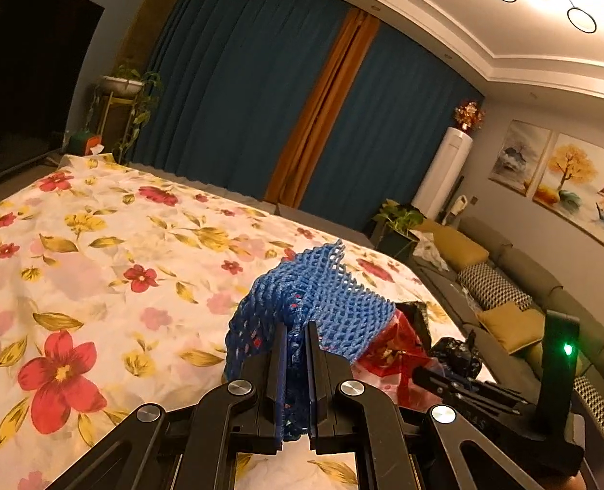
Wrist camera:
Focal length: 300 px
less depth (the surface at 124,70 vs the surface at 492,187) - the surface at 124,70
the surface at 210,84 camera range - 2.50m
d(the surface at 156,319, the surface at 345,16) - 3.35m
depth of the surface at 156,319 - 0.23m
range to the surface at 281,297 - 0.13m
